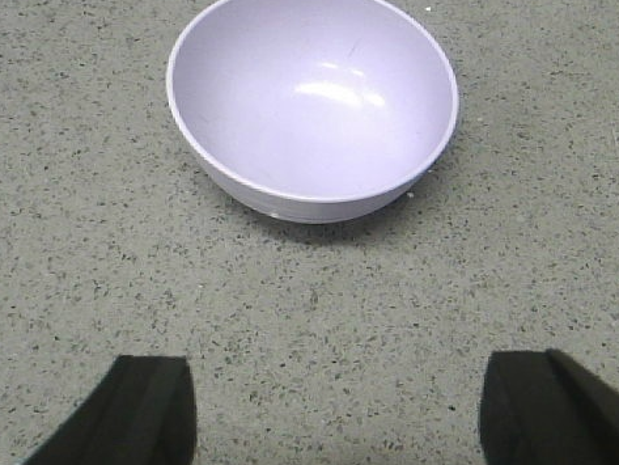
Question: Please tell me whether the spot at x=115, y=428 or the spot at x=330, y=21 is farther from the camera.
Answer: the spot at x=330, y=21

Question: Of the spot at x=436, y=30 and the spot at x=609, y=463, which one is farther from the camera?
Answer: the spot at x=436, y=30

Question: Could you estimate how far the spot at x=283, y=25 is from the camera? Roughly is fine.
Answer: 33 centimeters

